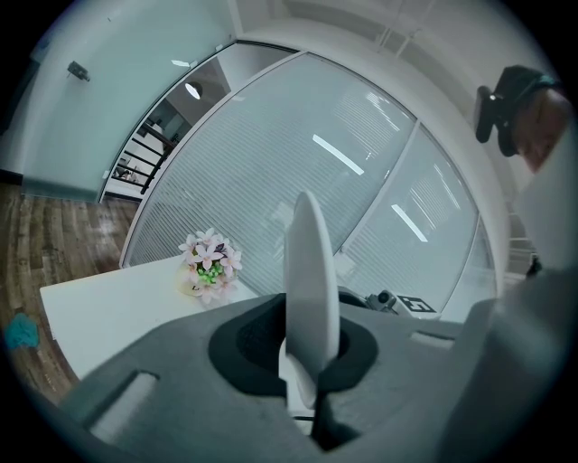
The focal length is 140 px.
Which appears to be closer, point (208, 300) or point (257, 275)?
point (208, 300)

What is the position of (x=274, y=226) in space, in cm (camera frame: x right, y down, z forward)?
(-6.7, -0.7, 64.7)

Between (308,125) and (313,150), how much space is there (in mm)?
170

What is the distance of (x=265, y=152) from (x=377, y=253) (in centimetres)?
79.0

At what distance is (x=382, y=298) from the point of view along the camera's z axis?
171 millimetres

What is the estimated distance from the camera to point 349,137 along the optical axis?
2.129 ft

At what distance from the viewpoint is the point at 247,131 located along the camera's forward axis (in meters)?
0.651

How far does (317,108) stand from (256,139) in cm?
41.4

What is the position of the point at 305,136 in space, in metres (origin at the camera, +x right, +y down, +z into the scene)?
(0.095, -0.494, 0.650)

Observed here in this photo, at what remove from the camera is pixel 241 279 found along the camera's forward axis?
25.03 inches

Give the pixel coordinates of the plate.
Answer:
(311, 270)

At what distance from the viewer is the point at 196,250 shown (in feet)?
0.959

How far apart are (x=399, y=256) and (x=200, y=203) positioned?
113.7cm

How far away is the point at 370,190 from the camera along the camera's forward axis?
644mm

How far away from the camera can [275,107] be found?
651 millimetres

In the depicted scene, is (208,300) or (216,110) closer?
(208,300)

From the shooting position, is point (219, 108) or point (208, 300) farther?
point (219, 108)

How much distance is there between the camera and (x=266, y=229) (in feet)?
2.121
